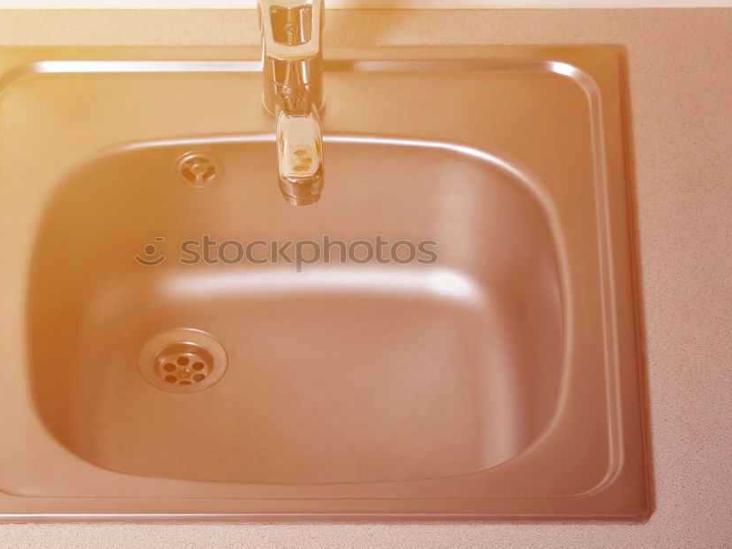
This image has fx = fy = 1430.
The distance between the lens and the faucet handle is 1077 mm.
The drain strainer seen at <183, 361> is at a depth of 1244 mm.
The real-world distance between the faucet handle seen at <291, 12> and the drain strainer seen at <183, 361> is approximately 335 mm.
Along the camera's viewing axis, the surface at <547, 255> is 1150 mm out.
